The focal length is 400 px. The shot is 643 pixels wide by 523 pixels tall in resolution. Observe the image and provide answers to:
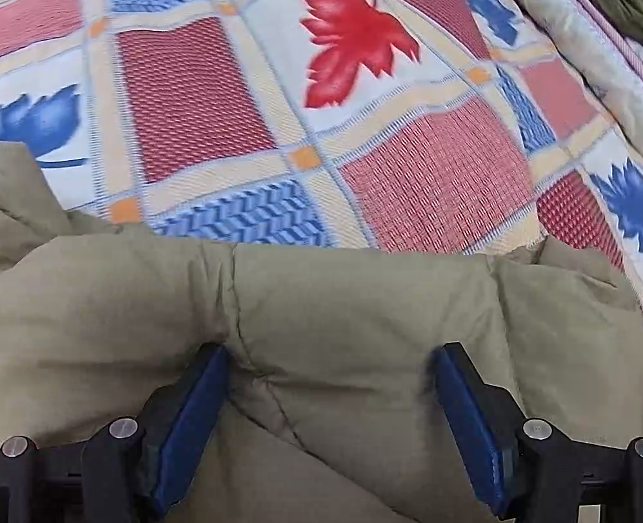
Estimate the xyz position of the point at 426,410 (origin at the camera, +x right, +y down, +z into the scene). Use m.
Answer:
(0.033, 0.047, 0.117)

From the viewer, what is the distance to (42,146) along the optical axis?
0.692 ft

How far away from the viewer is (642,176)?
1.156 ft

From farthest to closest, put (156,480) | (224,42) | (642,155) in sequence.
1. (642,155)
2. (224,42)
3. (156,480)

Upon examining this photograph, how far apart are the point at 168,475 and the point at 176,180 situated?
0.190 meters

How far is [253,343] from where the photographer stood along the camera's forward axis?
11.9cm

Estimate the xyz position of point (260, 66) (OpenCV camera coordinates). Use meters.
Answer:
(-0.049, -0.152, 0.284)

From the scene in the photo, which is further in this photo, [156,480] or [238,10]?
[238,10]

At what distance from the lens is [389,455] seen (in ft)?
0.373

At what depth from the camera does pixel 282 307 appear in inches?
4.68

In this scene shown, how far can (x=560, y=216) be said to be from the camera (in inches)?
10.18

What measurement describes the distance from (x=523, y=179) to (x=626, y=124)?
28.5 cm

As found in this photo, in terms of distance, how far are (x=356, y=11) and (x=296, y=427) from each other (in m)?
0.333

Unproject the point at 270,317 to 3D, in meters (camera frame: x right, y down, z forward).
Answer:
(-0.015, 0.017, 0.118)

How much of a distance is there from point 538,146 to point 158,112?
29.0 centimetres

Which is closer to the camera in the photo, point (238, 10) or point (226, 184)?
point (226, 184)

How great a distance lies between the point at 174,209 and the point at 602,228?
12.56 inches

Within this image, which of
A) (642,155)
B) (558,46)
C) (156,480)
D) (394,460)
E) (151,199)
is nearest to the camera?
(156,480)

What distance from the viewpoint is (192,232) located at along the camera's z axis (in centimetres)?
21.3

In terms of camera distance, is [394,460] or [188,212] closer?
[394,460]

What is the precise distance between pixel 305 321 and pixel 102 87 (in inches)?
9.53

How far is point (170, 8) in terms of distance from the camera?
0.282m

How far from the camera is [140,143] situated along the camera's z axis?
0.755ft
